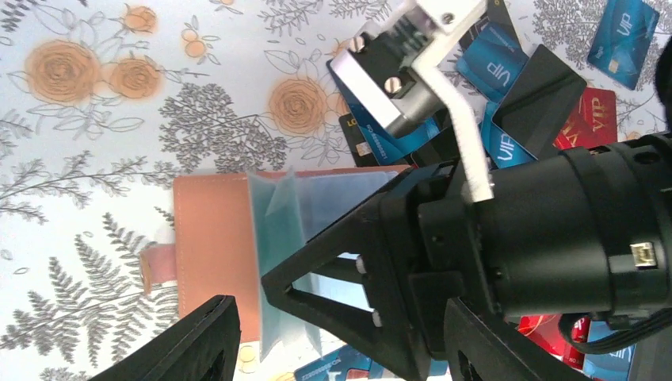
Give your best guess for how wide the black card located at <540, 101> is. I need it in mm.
54 millimetres
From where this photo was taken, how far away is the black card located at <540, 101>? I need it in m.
0.275 metres
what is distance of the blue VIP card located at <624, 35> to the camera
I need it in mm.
301 millimetres
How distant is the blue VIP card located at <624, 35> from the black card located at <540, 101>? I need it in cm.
11.4 centimetres
